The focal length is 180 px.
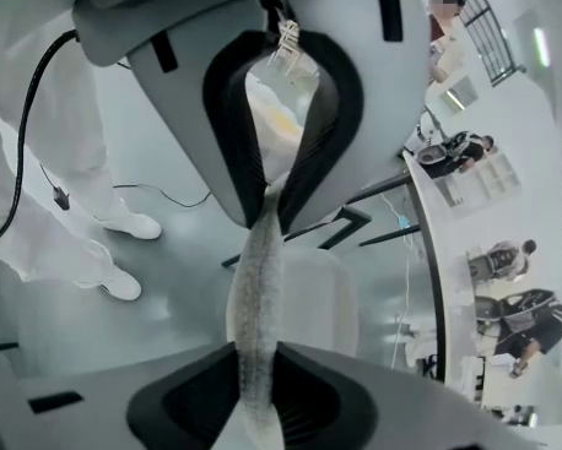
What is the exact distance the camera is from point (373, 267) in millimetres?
1561

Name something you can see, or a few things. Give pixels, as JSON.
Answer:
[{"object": "seat", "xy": [319, 296]}]

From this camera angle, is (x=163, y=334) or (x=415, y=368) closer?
(x=163, y=334)

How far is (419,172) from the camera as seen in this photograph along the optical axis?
67.1cm

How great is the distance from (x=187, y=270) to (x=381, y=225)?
1.903m

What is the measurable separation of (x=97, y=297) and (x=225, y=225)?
27.68 inches

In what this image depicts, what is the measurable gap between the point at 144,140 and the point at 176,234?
652 millimetres

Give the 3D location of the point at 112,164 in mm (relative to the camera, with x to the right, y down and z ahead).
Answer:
(-891, -359, 753)

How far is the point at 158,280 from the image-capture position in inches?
26.86

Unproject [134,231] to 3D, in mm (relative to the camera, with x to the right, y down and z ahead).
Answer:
(-636, 11, 663)

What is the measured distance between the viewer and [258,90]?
3.980ft

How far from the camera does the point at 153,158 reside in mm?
891

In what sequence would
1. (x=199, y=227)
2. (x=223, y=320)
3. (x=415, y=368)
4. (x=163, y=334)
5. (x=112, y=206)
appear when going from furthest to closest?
(x=415, y=368), (x=199, y=227), (x=223, y=320), (x=163, y=334), (x=112, y=206)

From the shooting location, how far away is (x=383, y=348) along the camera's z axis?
49.59 inches

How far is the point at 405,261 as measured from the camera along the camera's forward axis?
193.7cm

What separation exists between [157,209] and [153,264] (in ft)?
0.926

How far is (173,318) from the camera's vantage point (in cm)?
64.9

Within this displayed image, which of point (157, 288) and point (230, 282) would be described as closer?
point (157, 288)
